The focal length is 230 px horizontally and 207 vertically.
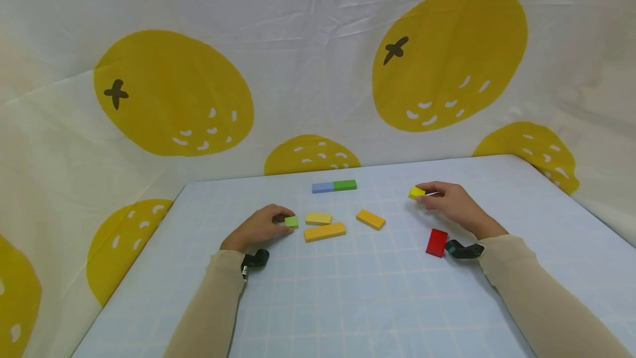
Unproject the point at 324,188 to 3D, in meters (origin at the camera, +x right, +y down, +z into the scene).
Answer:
(0.015, 0.033, 0.643)

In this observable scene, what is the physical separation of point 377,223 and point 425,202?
4.43 inches

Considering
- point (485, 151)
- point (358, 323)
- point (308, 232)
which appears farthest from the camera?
point (485, 151)

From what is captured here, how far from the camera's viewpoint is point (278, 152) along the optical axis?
0.673 metres

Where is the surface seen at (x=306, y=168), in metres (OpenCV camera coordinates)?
(-0.038, -0.032, 0.715)

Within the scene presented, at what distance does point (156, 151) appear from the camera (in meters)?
0.641

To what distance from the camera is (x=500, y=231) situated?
1.257 ft

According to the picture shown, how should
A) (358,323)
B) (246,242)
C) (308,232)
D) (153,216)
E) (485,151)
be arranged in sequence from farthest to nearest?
(485,151)
(153,216)
(308,232)
(246,242)
(358,323)

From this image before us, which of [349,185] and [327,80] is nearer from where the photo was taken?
[327,80]

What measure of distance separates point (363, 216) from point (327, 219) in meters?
0.085

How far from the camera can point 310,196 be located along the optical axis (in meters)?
0.623

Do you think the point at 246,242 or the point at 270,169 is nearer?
the point at 246,242

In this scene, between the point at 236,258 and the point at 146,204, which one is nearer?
the point at 236,258

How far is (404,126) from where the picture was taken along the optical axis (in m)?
0.618

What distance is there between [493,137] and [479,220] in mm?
367

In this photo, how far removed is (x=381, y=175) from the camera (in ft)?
2.207

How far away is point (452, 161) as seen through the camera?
68.4cm

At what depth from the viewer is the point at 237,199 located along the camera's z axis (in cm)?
64.5

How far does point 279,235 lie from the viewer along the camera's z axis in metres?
0.509

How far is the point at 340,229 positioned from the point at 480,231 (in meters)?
0.261

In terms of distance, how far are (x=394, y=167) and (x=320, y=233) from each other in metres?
0.341

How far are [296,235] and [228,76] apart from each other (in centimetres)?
42.9

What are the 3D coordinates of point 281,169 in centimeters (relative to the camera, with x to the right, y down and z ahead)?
(-11.7, -3.1, 71.9)
